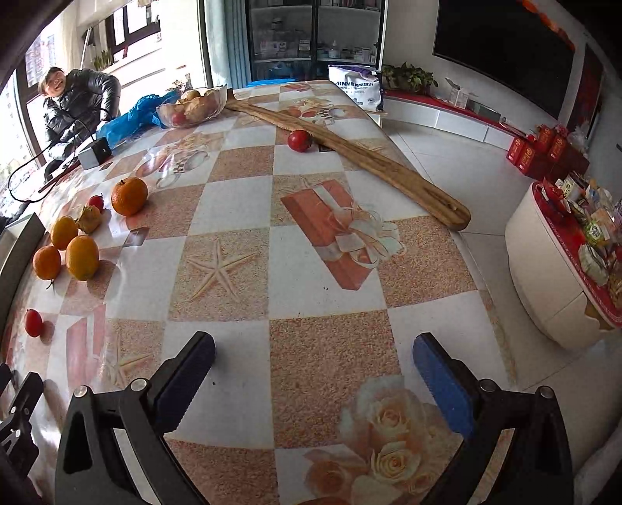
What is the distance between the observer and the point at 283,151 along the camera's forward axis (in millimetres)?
223

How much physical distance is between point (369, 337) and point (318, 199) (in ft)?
0.35

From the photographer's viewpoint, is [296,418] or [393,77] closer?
[296,418]

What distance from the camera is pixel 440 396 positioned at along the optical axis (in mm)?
75

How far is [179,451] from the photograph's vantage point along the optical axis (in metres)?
0.07

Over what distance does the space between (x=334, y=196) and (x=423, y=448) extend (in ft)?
0.56

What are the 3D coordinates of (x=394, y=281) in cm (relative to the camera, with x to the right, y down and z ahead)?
(4.7, 0.9, 13.2)

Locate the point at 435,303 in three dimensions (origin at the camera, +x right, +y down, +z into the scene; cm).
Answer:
(6.9, 2.1, 12.2)

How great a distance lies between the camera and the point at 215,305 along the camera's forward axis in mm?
123

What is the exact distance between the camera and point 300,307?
12.4cm

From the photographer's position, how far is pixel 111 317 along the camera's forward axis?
0.368 feet

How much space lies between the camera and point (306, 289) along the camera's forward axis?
0.13 m

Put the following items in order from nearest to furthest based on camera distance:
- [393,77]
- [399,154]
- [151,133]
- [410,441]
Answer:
[410,441], [399,154], [151,133], [393,77]

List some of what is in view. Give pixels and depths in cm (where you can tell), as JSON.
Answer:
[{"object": "white round stand", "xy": [544, 272]}, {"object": "wooden board", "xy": [350, 155], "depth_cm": 20.2}, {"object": "oranges", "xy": [81, 257]}]

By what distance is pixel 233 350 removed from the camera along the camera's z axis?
0.11 m

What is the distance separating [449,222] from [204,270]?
166mm

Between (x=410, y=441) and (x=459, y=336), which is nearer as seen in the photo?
(x=410, y=441)

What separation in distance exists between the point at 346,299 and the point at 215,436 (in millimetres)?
97
